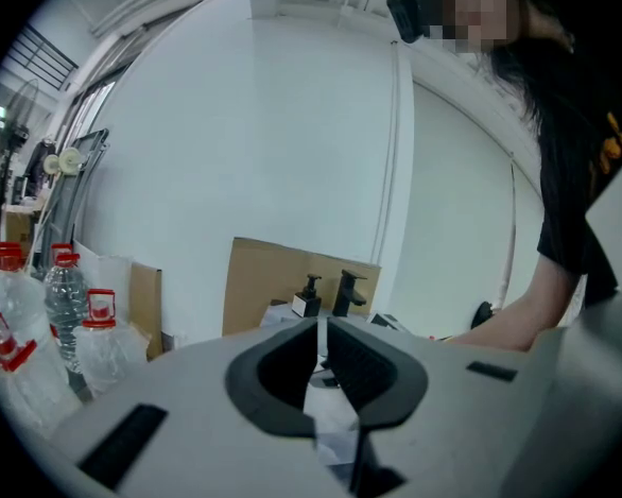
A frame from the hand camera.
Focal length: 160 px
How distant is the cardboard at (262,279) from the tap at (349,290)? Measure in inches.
The 3D distance between the tap at (349,290) and the cardboard at (262,279) comes to 12.8 inches.
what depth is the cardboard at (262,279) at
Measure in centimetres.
Seen from the camera, the cardboard at (262,279) lies at a depth of 59.9 centimetres.
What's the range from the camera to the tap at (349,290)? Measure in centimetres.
Measured from the camera, the tap at (349,290) is 50.2 centimetres away.
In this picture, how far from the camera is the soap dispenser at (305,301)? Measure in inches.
The camera is separated from the soap dispenser at (305,301) by 18.8 inches.
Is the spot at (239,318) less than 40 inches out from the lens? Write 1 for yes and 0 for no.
1
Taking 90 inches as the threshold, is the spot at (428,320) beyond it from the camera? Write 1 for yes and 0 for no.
0
